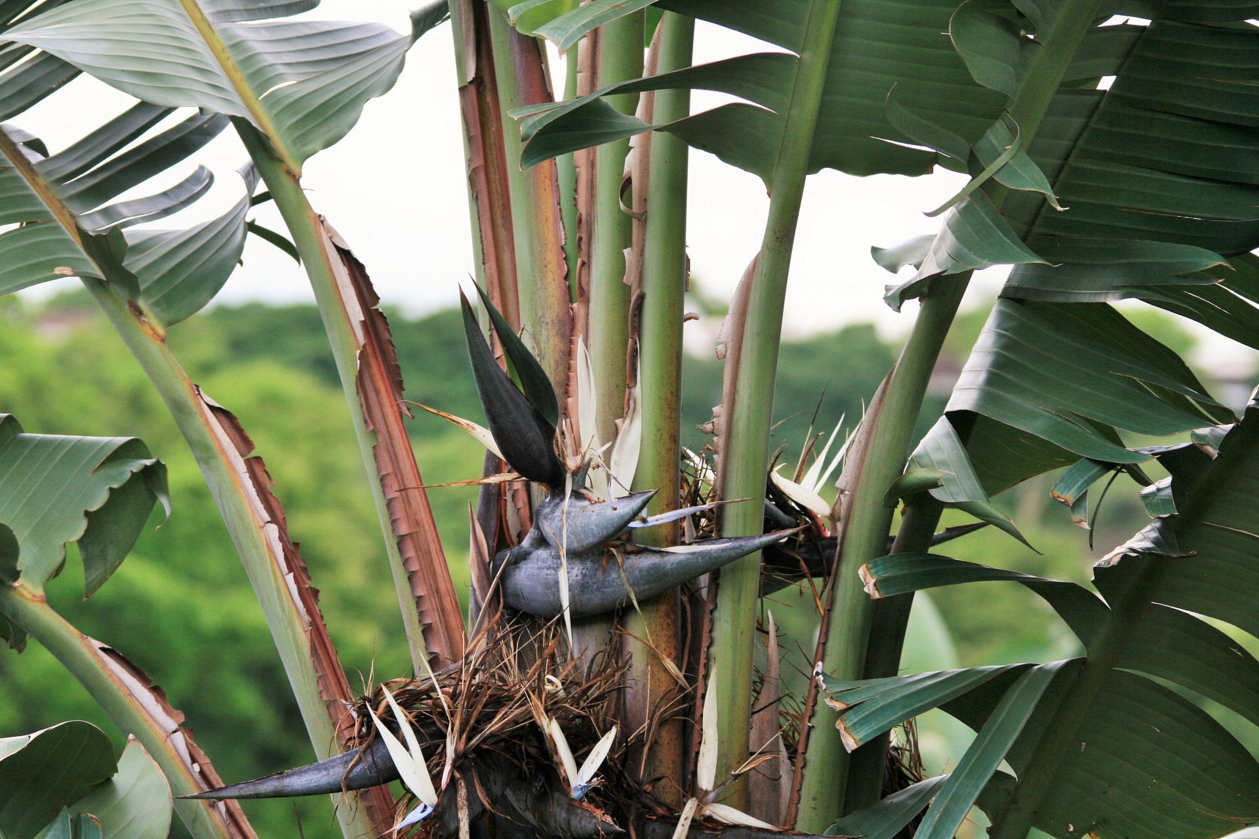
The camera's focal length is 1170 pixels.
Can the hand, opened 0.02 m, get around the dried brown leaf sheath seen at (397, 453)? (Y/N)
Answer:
N
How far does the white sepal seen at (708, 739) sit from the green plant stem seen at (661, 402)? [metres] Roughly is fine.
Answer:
About 0.4 m
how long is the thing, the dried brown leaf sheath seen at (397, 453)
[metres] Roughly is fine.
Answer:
About 0.6 m
